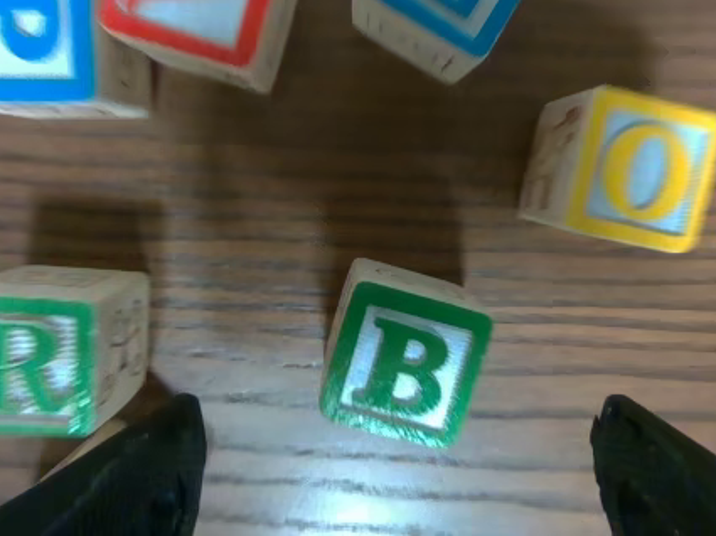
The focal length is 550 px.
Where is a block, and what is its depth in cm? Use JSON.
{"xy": [411, 327], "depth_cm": 11.1}
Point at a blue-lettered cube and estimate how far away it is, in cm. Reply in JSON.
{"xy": [22, 58], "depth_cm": 9.9}
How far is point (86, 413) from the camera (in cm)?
10.9
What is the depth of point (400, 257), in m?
0.140
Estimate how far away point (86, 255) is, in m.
0.133
